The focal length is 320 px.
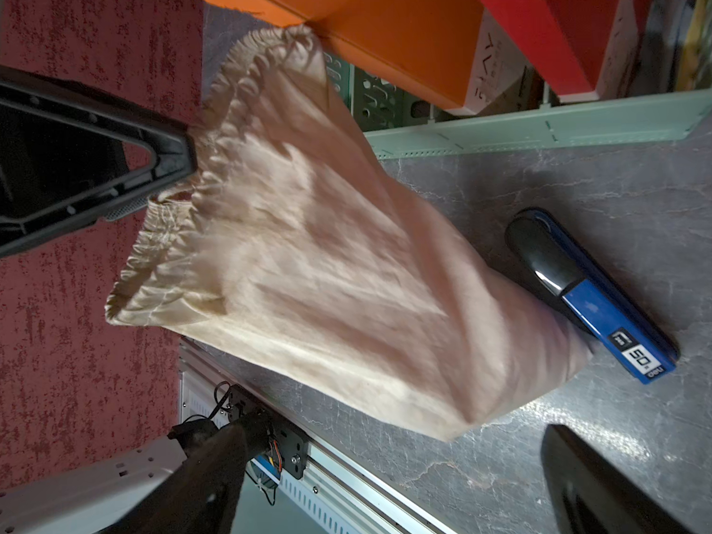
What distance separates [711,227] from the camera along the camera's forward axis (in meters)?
0.201

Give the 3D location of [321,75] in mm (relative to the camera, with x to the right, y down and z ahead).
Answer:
(-16, -87, 157)

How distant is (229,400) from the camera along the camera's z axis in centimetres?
60.8

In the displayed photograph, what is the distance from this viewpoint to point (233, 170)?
0.471ft

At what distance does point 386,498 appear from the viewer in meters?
0.409

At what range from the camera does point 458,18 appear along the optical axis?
0.188 m

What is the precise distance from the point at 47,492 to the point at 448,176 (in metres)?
0.490

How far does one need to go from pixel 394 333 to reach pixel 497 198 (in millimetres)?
190

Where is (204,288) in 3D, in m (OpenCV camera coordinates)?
(-0.067, 0.009, 0.150)

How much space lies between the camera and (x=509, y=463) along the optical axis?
1.003ft

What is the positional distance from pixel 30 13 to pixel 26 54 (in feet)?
0.168

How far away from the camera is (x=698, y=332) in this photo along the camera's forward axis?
8.26 inches

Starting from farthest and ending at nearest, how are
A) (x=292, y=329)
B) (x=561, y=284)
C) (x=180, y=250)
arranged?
(x=561, y=284), (x=292, y=329), (x=180, y=250)

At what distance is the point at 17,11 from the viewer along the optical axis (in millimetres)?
485

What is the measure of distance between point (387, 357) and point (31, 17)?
2.241 ft

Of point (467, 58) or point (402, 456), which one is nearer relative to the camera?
point (467, 58)

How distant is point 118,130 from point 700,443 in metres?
0.400

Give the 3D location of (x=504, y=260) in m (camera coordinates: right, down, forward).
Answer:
(0.145, -0.007, 0.295)

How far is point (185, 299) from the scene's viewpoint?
0.148 metres

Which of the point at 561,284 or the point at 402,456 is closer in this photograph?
the point at 561,284

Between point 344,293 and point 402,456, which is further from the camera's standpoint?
point 402,456

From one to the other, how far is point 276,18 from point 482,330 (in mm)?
194

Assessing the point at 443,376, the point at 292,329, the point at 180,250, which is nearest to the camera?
the point at 180,250
